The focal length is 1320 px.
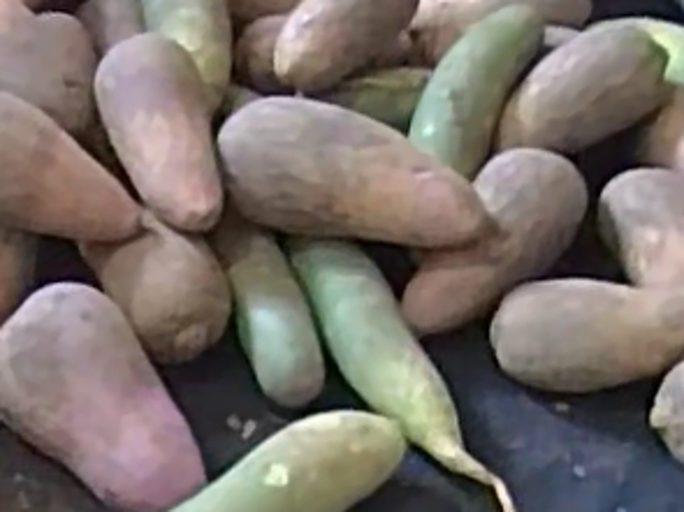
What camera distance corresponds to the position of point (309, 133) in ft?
2.616

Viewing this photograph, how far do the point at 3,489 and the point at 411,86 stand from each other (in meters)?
0.394

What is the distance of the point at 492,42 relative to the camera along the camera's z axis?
0.908 m

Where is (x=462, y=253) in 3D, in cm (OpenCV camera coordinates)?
(7.4, -0.1, 82.7)

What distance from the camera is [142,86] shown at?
2.691ft

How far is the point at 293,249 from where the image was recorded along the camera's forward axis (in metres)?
0.833

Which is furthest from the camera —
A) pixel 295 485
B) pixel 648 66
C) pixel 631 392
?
pixel 648 66

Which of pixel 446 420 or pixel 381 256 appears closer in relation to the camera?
pixel 446 420

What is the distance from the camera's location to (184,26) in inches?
35.97

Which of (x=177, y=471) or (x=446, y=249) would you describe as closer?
(x=177, y=471)

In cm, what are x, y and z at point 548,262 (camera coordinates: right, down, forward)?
(12.9, 0.4, 83.9)

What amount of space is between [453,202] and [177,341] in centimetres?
18.5

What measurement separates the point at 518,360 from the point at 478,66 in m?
0.226

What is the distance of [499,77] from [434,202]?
0.156 meters

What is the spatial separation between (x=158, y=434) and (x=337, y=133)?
0.210m

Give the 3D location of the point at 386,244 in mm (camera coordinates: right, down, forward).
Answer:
(27, -7, 833)

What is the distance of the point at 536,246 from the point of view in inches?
33.03

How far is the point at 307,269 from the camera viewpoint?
829 millimetres

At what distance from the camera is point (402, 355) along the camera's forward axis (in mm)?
769

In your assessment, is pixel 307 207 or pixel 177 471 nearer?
pixel 177 471

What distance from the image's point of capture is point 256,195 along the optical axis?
817 millimetres

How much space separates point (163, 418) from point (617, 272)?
29.9cm

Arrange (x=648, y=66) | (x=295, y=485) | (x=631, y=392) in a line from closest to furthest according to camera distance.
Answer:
(x=295, y=485), (x=631, y=392), (x=648, y=66)
